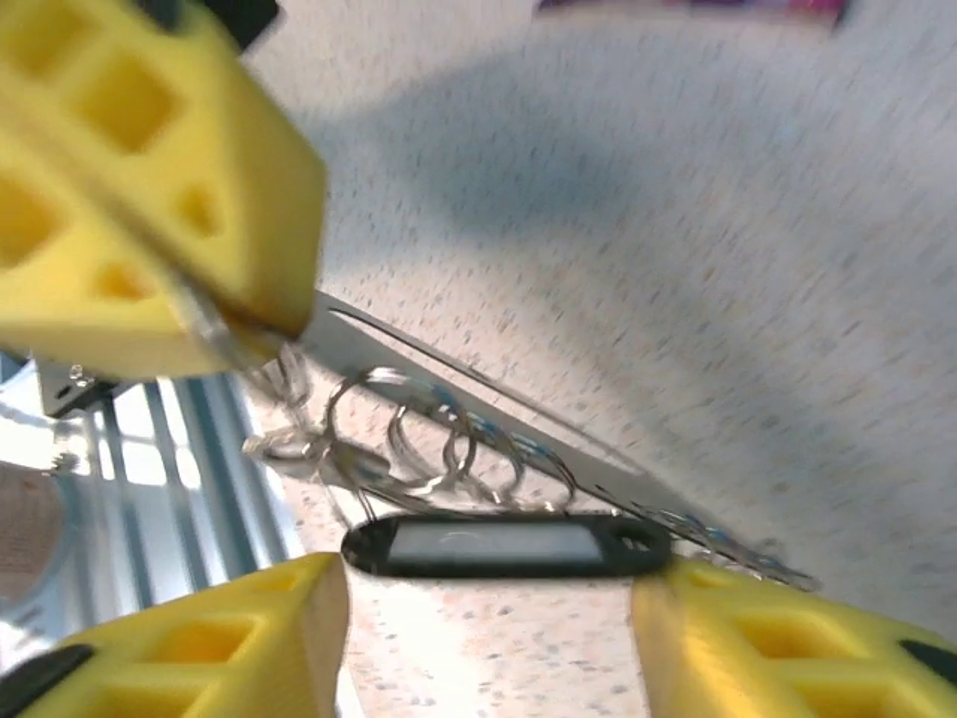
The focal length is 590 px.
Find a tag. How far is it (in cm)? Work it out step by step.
Location: (506, 546)
Opposite edges: (341, 545), (673, 545)
Span in pixels = 673 - 341 = 332 px
Real span ≈ 4.6 cm
Distance = focal length × real span / span in pixels = 590 × 4.6 / 332 = 8.2 cm
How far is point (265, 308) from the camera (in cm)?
7.3
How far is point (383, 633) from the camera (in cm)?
22.8
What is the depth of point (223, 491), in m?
0.283
